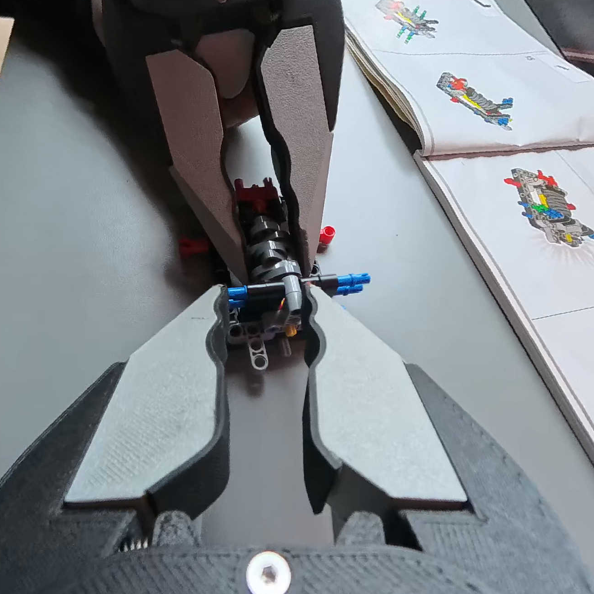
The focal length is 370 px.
**How far would I have to move to get from the surface at (439,370) to the surface at (1,565) in a straight line? I need it in centimeters. A rough figure will do. Return JSON.**
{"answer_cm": 19}

**which one closer to camera, the surface at (474,436) or the surface at (75,67)? Return JSON.**
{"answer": "surface at (474,436)"}

**From where this photo was taken, how far away is the surface at (439,370)? I need it in centimeters. A rough figure will do. Return JSON.**
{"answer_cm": 19}

**farther from camera: the surface at (273,32) than the surface at (1,565)? Return JSON.**
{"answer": true}

